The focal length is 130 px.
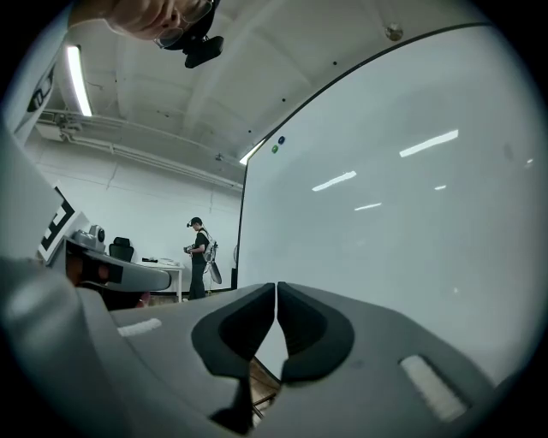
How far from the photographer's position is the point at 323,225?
24.6cm

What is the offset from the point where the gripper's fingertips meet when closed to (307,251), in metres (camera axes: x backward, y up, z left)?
(-0.158, -0.018, -0.078)

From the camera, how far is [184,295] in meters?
2.19

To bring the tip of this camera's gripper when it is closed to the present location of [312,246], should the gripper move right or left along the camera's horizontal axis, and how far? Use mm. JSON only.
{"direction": "right", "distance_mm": 85}

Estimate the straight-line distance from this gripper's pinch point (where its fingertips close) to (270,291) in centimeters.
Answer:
1.3

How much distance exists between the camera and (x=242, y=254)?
515 millimetres

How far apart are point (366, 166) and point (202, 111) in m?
3.17

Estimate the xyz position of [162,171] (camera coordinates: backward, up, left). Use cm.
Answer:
(-226.4, 102.6, 249.6)

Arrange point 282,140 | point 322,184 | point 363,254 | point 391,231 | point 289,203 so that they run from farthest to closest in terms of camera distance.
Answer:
point 282,140
point 289,203
point 322,184
point 363,254
point 391,231

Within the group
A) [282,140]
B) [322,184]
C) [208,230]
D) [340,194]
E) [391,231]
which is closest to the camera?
[391,231]

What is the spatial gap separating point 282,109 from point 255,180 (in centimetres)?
252.1

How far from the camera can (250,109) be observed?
2.12 metres

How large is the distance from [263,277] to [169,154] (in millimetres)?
3342

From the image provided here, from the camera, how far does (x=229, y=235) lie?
10.416ft

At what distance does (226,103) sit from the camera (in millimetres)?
1932

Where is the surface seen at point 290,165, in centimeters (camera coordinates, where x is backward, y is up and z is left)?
(-36.1, 15.2, -4.8)

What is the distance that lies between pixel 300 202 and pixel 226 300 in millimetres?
270

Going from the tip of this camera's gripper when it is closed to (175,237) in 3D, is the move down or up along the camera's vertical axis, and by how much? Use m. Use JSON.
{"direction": "down", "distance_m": 0.373}

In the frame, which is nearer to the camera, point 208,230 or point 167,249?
point 167,249

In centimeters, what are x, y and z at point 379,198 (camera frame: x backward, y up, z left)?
(-16.8, 2.9, -16.4)

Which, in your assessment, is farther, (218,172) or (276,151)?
(218,172)

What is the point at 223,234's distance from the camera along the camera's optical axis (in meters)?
3.08

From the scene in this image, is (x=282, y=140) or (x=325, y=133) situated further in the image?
(x=282, y=140)

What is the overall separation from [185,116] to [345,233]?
344.2 centimetres

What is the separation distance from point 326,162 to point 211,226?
3.13m

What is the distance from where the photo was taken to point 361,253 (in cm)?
17.7

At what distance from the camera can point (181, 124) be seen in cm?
212.9
